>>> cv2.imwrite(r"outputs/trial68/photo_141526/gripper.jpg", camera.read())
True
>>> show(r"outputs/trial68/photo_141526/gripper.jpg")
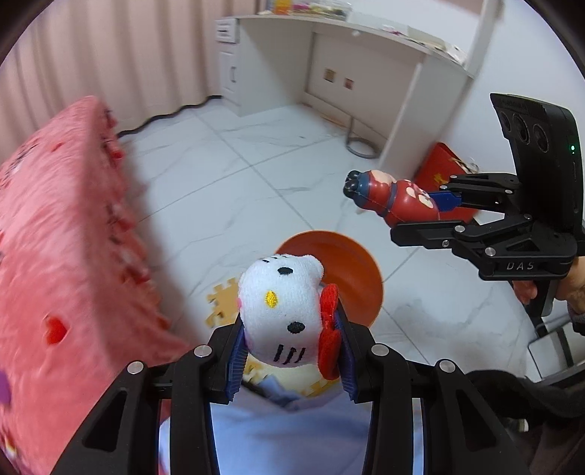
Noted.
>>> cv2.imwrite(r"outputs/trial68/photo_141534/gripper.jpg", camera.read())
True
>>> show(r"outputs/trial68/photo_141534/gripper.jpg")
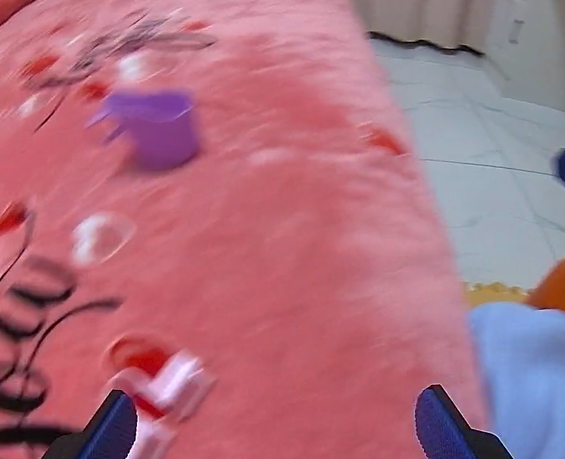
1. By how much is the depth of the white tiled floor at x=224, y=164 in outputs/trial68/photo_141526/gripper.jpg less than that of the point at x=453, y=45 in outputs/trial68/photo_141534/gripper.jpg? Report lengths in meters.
0.669 m
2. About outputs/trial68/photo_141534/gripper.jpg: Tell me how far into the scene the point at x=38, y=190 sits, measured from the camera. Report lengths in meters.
0.330 m
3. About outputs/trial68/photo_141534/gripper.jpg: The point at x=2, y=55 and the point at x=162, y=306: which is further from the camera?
The point at x=2, y=55
